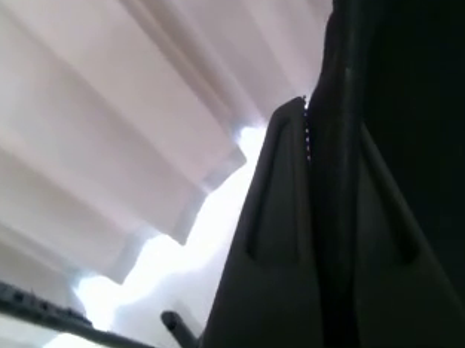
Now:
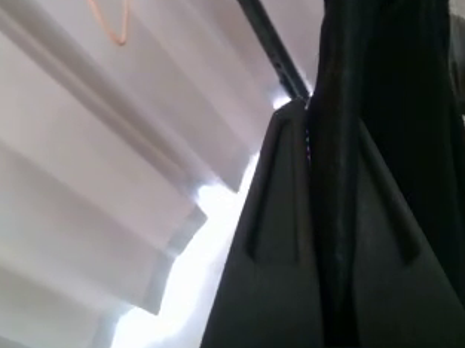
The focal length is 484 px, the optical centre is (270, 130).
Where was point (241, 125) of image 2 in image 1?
[291, 70]
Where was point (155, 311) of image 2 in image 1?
[182, 241]
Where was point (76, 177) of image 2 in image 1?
[123, 99]
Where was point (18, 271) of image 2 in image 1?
[56, 182]
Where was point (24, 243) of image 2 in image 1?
[65, 156]
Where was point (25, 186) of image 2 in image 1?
[73, 100]
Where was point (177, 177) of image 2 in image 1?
[222, 114]
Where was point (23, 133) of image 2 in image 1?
[76, 46]
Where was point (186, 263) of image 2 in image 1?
[218, 201]
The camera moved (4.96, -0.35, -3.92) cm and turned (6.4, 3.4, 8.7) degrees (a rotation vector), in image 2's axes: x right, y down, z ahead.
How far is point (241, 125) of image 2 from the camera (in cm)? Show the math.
Same point in image 1: (291, 70)
Lens distortion: small
With the camera's turn undone = (291, 70) rotated by (-6.4, -3.4, -8.7) degrees = (257, 124)
Shift in x = 257 − 241 = 16 px
Pixels from centre = 257 − 270 = -13 px
Depth = (focal length × move right − pixels from centre × move ahead) / shift = (484 × 4.96 − (-13) × (-3.92)) / 16 = (2400.64 − 50.96) / 16 = 2349.68 / 16 = 146.9 cm
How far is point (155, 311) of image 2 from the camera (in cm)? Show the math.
Same point in image 1: (182, 241)
Lens distortion: small
With the camera's turn undone = (182, 241) rotated by (-6.4, -3.4, -8.7) degrees = (171, 316)
Shift in x = 171 − 155 = 16 px
Pixels from centre = 171 − 270 = -99 px
Depth = (focal length × move right − pixels from centre × move ahead) / shift = (484 × 4.96 − (-99) × (-3.92)) / 16 = (2400.64 − 388.08) / 16 = 2012.56 / 16 = 125.8 cm
